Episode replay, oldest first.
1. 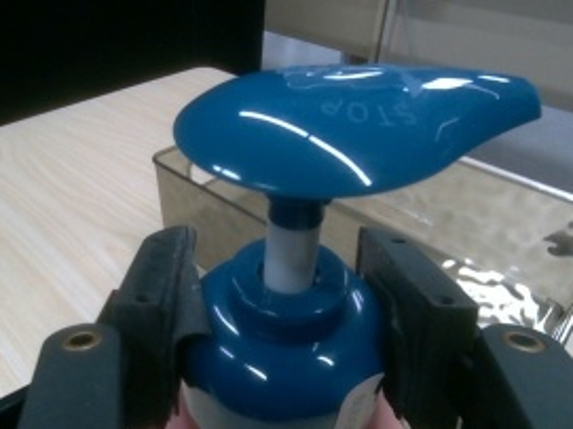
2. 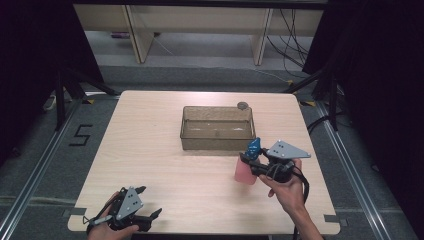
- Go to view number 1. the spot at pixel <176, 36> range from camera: 137 cm.
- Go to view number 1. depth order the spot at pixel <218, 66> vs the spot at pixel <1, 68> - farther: The spot at pixel <218, 66>.
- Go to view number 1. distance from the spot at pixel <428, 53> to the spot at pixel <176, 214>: 141 cm.
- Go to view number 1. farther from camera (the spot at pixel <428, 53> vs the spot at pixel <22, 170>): The spot at pixel <428, 53>.
